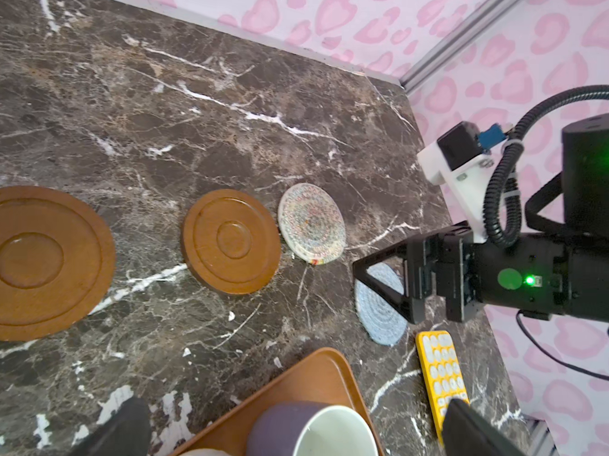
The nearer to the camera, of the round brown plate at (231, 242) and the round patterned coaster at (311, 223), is the round brown plate.
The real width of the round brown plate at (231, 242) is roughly 11 cm.
